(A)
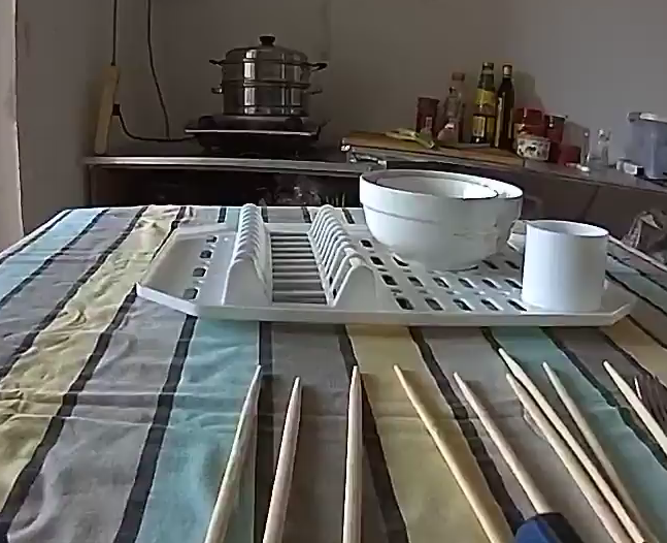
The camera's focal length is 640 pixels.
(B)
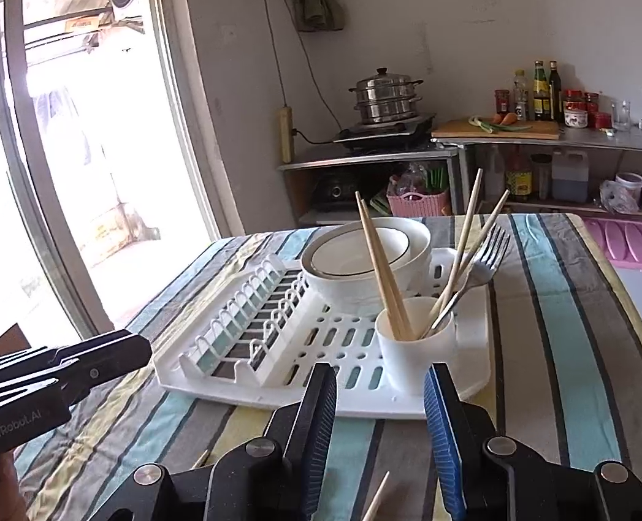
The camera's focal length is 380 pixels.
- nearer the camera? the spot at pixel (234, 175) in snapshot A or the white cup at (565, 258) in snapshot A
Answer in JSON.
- {"value": "white cup at (565, 258) in snapshot A"}
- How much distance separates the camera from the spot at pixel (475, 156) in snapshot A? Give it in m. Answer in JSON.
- {"value_m": 1.45}
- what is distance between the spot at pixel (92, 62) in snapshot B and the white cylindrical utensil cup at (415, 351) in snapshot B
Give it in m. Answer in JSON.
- {"value_m": 3.46}
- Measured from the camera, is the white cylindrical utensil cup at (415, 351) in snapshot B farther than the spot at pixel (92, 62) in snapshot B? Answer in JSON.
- {"value": false}
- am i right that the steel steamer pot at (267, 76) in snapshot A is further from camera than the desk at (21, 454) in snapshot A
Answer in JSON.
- {"value": true}
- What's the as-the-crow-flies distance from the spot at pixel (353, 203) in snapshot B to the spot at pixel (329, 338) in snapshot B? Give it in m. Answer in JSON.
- {"value_m": 1.19}
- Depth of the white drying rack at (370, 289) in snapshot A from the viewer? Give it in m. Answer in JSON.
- {"value_m": 0.44}
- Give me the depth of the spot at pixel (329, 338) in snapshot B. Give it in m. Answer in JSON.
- {"value_m": 0.42}
